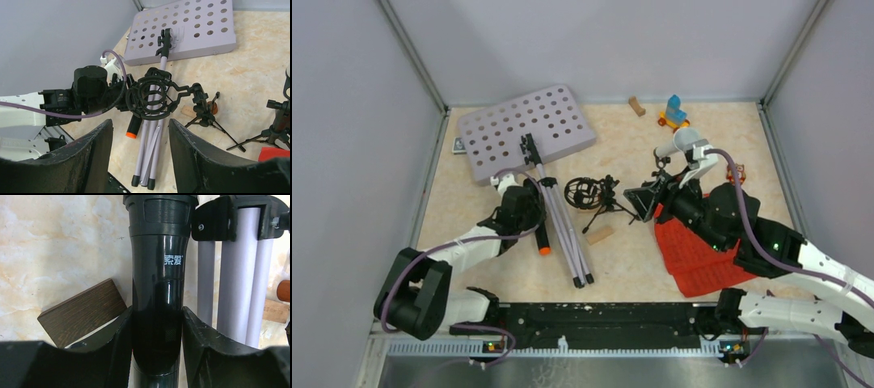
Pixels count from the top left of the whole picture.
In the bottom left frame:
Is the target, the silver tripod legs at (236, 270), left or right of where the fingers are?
Right.
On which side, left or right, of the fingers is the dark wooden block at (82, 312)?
Left.
